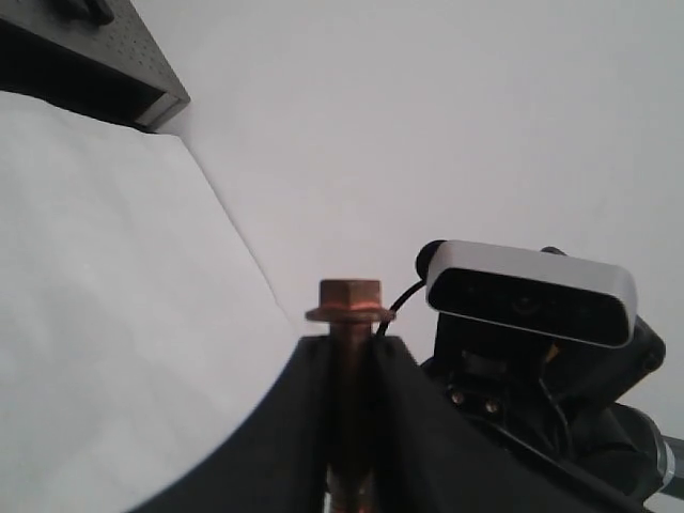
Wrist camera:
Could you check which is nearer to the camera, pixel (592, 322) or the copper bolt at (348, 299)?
The copper bolt at (348, 299).
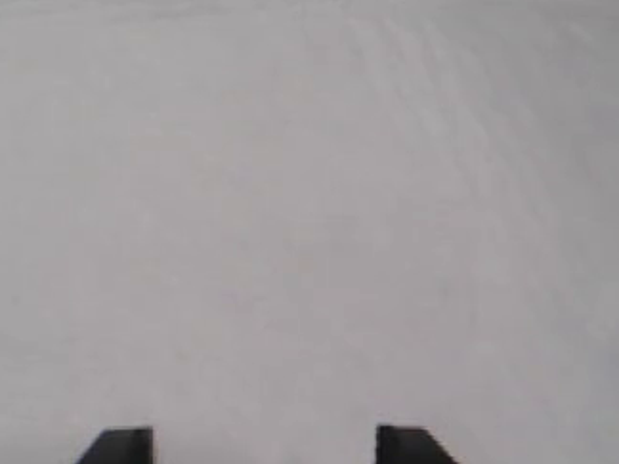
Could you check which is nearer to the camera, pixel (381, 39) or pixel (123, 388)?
Pixel (123, 388).
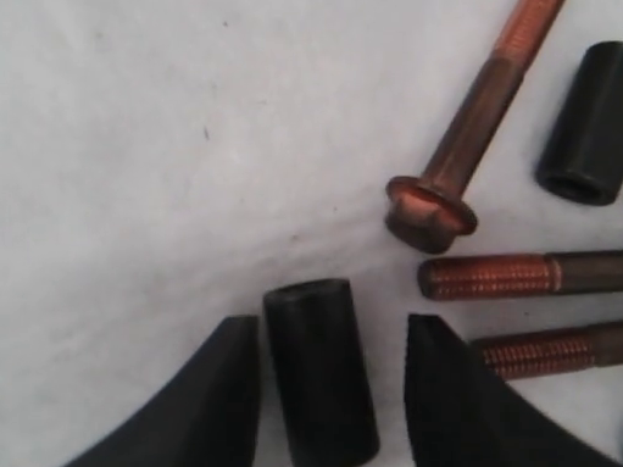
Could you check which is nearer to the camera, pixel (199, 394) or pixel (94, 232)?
Pixel (199, 394).
